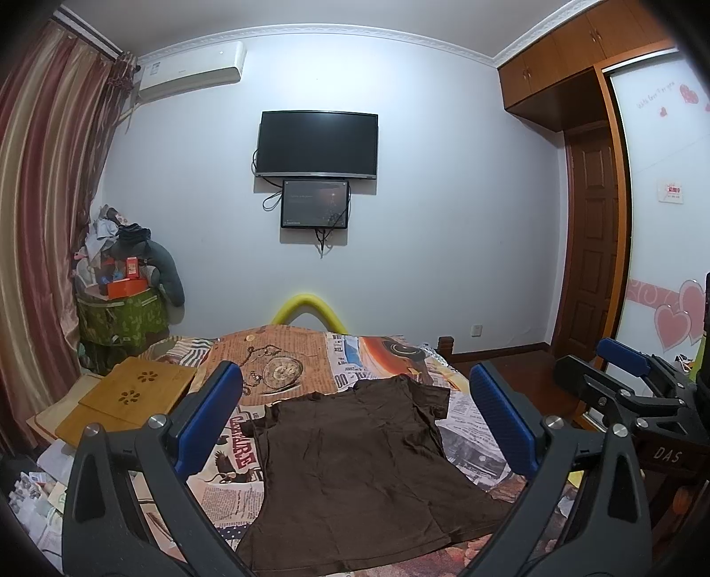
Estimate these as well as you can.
- Tell me the distance from the camera to pixel (x=274, y=294). I need it in metres.
- Around 1.66 metres.
- What distance separates pixel (x=239, y=461) from the camera? I need it in metres.
- Around 0.37 metres.
- Which sits in front relative to the camera, pixel (x=330, y=169) or pixel (x=515, y=298)?
- Pixel (x=330, y=169).
- What's the depth to pixel (x=213, y=193)? I need it in metres.
- Around 1.49 metres.
- Distance of pixel (x=309, y=145) from the lens? I need it in metres.
- Around 1.45 metres.
